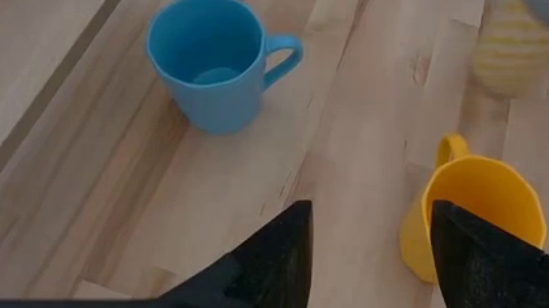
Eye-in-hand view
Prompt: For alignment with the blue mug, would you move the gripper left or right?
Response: left

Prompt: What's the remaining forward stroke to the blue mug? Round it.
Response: 11 inches

